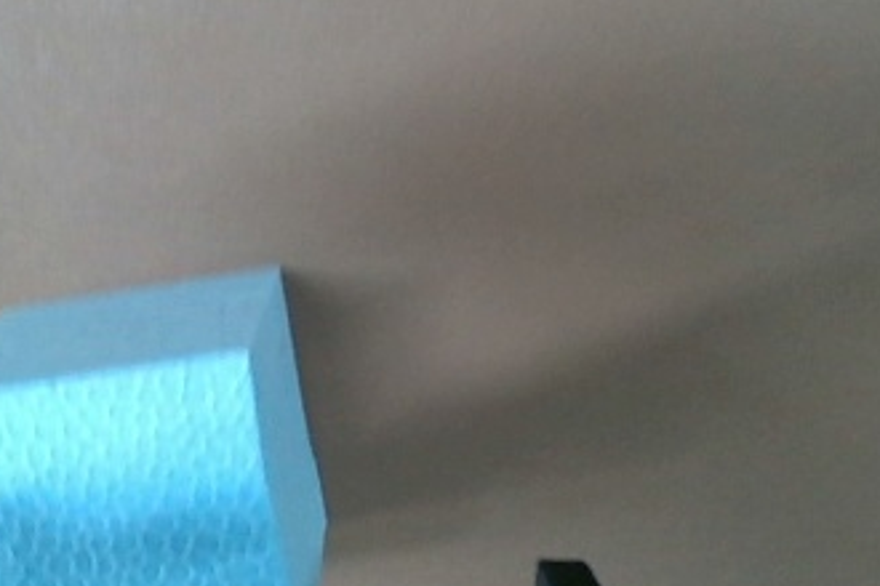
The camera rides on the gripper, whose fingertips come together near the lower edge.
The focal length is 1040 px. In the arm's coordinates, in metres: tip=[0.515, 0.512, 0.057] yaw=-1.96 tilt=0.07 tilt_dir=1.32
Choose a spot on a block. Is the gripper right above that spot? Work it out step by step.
Block: at (116, 531)
Where the gripper would land: (240, 579)
Error right in the picture ≈ -0.018 m
Error up in the picture ≈ 0.011 m
Picture right, in the arm's axes = (cos(yaw), sin(yaw)) = (cos(-1.96), sin(-1.96)) = (-0.379, -0.925)
Picture up, in the arm's axes = (-sin(yaw), cos(yaw)) = (0.925, -0.379)
Move = error right × picture right + error up × picture up = -0.018 × (-0.379, -0.925) + 0.011 × (0.925, -0.379) = (0.017, 0.012) m
Goal = tip + move = (0.515, 0.512) + (0.017, 0.012) = (0.532, 0.524) m
Distance to move = √(0.017² + 0.012²) = 0.021 m
Lined up (within 0.02 m)? 0.021 ≥ 0.02, so no
